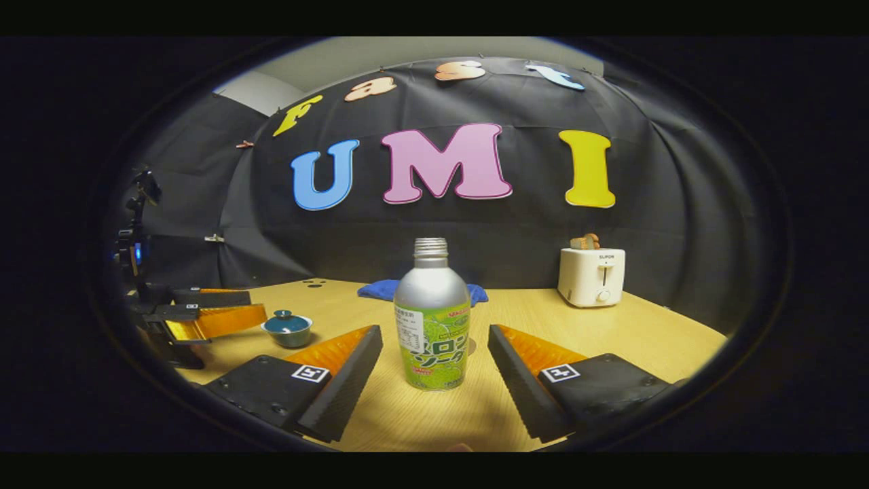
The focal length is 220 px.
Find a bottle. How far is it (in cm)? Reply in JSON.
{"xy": [432, 297], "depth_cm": 17.8}
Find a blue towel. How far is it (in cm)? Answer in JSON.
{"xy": [381, 289], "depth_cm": 61.4}
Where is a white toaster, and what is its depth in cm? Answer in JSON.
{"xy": [593, 267], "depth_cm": 38.3}
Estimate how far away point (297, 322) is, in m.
0.266
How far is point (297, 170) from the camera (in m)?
0.600
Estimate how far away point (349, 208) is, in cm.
66.6
